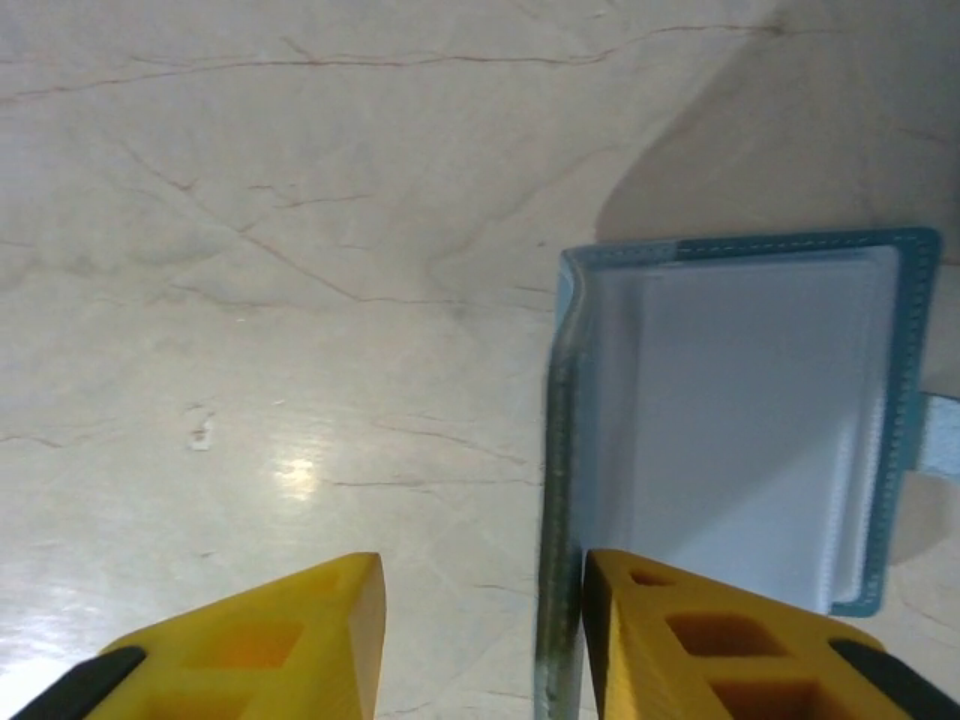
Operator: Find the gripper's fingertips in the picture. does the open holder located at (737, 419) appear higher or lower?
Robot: higher
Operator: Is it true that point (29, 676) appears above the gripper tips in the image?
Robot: no
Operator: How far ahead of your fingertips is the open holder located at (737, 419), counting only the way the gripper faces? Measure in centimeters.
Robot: 5.7 cm
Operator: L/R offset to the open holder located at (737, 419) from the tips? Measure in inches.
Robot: right: 2.5 in
